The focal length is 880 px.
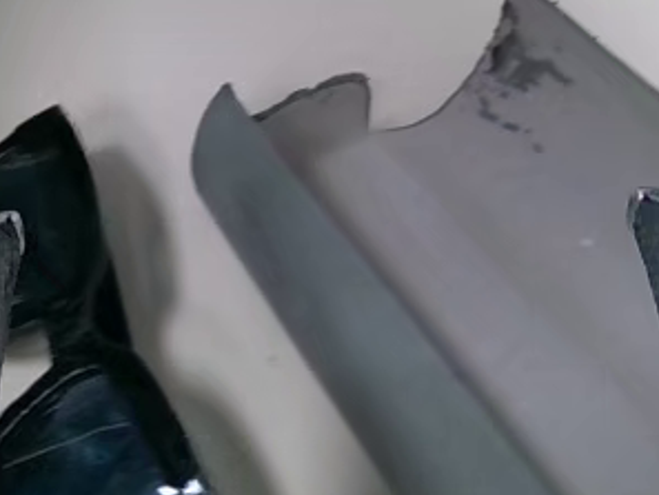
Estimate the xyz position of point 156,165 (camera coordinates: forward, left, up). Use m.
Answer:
(0.248, 0.050, 0.024)

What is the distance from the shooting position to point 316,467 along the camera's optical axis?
19.4 centimetres

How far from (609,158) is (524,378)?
7.4 cm

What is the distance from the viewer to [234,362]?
0.21 metres

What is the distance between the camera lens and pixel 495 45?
266mm

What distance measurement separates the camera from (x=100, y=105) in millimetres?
261

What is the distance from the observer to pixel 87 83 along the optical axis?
10.53 inches

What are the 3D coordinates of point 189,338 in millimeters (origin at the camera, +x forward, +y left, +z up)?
(212, 34, -22)

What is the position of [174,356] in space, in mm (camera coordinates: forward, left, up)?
(208, 37, -26)

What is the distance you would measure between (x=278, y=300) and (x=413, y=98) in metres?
0.10

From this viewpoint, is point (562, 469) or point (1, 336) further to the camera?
point (562, 469)

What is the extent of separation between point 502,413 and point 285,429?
0.158ft

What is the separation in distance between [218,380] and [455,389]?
2.20 inches

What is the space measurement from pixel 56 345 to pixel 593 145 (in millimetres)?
154

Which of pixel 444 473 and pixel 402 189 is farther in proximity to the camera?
pixel 402 189

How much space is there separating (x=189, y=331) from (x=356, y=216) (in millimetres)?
55

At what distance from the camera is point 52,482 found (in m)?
0.17

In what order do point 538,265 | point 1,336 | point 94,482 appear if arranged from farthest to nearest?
1. point 538,265
2. point 94,482
3. point 1,336

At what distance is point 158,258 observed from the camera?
227mm

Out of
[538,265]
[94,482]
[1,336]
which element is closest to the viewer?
[1,336]

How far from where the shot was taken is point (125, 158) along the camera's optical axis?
0.25 m

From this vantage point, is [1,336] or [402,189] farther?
[402,189]

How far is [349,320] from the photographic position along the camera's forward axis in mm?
197
